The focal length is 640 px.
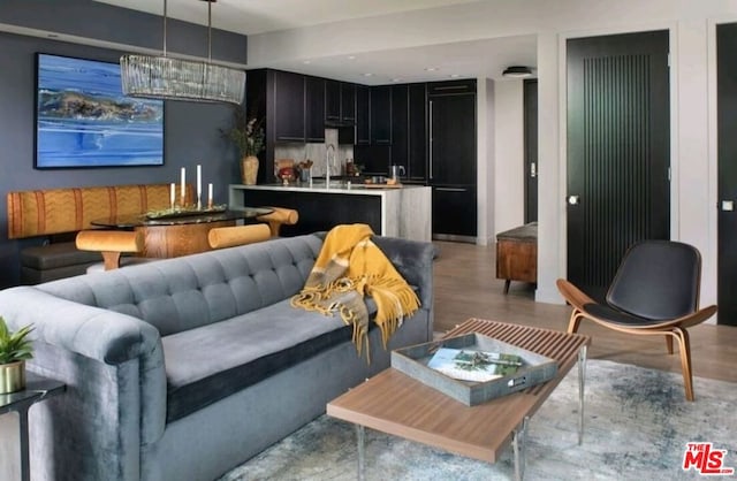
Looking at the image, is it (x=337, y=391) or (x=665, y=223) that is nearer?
(x=337, y=391)

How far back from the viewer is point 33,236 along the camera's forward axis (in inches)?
232

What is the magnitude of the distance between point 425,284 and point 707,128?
2.63 meters

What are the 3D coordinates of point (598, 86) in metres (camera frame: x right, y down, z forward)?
(1.87, -1.25, 5.17)

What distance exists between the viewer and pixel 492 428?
191 cm

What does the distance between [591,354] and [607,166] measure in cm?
183

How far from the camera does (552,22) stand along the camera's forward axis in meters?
5.38

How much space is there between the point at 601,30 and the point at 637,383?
3010 mm

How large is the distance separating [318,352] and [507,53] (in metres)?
4.86

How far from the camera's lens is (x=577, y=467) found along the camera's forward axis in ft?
8.33

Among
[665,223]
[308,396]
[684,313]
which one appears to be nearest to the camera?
[308,396]

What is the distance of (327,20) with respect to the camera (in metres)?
6.73

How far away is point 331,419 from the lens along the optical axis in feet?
9.91

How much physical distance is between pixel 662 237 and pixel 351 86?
5.61m

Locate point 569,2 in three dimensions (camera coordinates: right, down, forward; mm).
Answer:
(1663, -1968, 5258)

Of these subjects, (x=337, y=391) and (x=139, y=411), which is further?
(x=337, y=391)

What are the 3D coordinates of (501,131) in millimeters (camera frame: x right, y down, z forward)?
(1966, -1609, 9391)

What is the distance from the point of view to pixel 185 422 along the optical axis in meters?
2.31

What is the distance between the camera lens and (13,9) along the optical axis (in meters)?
5.30

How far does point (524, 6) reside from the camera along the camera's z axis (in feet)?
18.2

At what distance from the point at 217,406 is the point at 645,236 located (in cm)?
392

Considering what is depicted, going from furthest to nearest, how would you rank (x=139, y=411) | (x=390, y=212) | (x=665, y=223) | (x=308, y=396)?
1. (x=390, y=212)
2. (x=665, y=223)
3. (x=308, y=396)
4. (x=139, y=411)

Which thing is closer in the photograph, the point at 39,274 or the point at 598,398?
the point at 598,398
